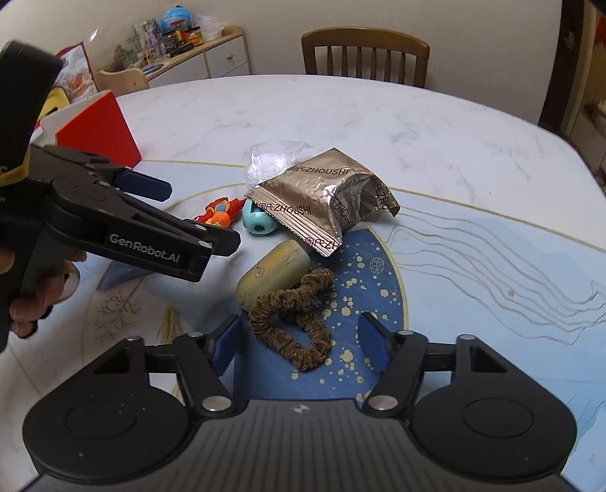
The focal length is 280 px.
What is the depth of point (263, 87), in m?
0.426
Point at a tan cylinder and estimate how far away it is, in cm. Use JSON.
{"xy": [273, 274], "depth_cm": 16.3}
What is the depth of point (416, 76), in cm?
75.9
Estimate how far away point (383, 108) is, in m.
0.339
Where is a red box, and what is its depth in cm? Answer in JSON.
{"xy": [99, 133], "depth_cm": 24.3}
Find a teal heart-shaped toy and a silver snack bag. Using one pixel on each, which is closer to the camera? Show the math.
Teal heart-shaped toy: at (256, 220), depth ≈ 20.2 cm
Silver snack bag: at (326, 201), depth ≈ 17.7 cm
Compare the depths: 17.7 < 20.2
Closer: silver snack bag
